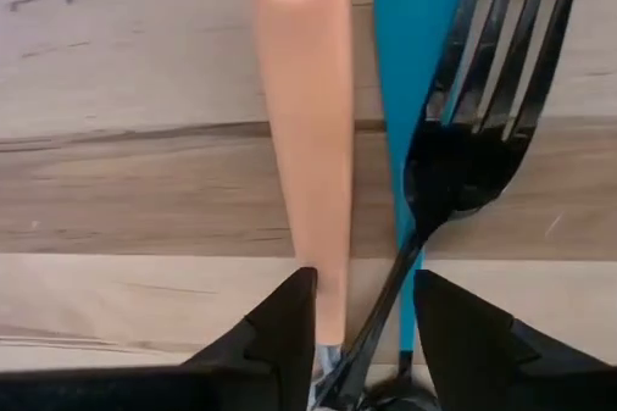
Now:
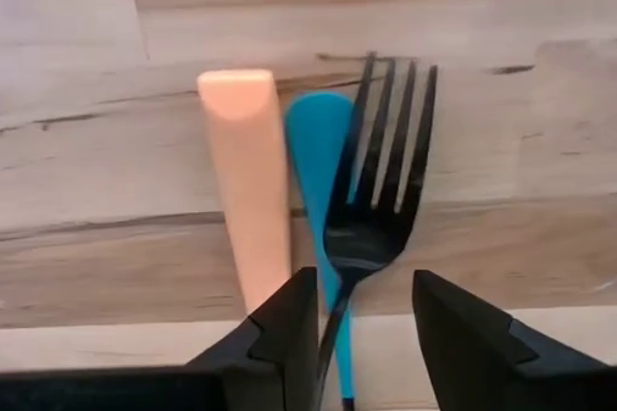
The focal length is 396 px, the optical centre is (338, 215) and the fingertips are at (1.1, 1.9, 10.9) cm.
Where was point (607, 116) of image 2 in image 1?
out of view
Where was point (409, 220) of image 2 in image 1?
[521, 147]
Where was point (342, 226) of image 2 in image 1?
[428, 157]
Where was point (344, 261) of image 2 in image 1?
[424, 202]
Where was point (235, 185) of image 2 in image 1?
[286, 101]
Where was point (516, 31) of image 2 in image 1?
out of view
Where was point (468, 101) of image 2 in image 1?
out of view
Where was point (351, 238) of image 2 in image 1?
[439, 173]
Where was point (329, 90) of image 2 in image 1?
out of view
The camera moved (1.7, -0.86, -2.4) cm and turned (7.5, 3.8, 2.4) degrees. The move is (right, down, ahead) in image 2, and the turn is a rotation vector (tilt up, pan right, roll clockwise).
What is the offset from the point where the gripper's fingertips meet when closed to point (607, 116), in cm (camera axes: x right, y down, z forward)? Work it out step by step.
Same point in image 1: out of view, so can't triangulate
Estimated depth: about 10.8 cm
Right of the camera = (x - centre x) * depth / focal length = (607 - 338) * 10.8 / 396 = 7.3 cm
Down from the camera = (y - centre y) * depth / focal length = (116 - 215) * 10.8 / 396 = -2.7 cm
Offset = (right, down, depth) - fingertips = (7.3, -2.7, 10.8) - (1.1, 1.9, 10.9) = (6.2, -4.6, -0.1) cm
Would the fingertips close on that exact spot? no
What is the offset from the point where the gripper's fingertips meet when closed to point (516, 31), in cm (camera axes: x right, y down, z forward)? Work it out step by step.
Same point in image 1: out of view, so can't triangulate
Estimated depth: about 9.9 cm
Right of the camera = (x - centre x) * depth / focal length = (516 - 338) * 9.9 / 396 = 4.5 cm
Down from the camera = (y - centre y) * depth / focal length = (31 - 215) * 9.9 / 396 = -4.6 cm
Offset = (right, down, depth) - fingertips = (4.5, -4.6, 9.9) - (1.1, 1.9, 10.9) = (3.4, -6.5, -1.0) cm
Would the fingertips close on that exact spot? no
